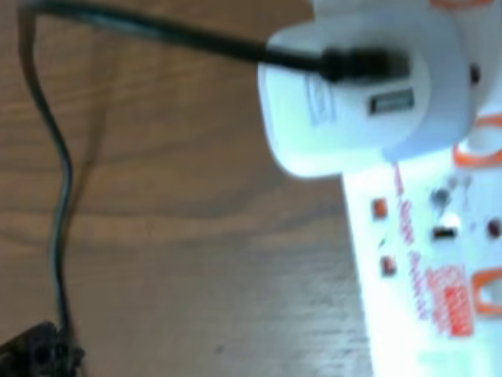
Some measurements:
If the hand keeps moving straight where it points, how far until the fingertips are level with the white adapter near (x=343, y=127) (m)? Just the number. 0.076
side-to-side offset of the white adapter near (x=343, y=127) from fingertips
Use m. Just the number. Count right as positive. 0.012
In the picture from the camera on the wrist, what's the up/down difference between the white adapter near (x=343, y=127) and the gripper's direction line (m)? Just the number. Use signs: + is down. -0.017
